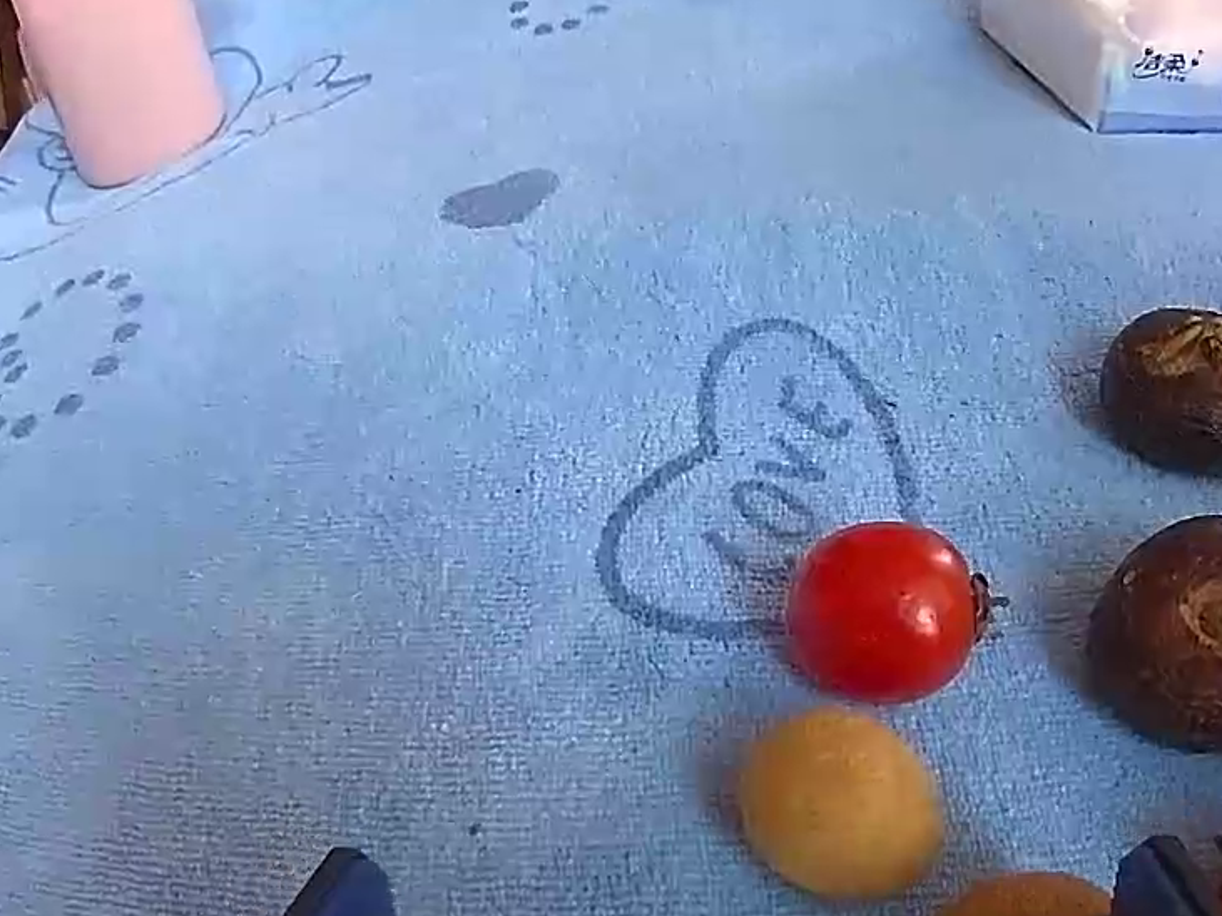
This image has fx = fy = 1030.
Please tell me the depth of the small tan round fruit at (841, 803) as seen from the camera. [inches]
5.1 inches

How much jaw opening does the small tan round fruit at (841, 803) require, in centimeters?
2.6 centimeters

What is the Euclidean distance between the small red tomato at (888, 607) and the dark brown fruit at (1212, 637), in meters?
0.050 meters

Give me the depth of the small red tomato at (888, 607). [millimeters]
148 millimeters

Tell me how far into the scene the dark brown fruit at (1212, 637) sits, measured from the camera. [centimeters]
14.5 centimeters

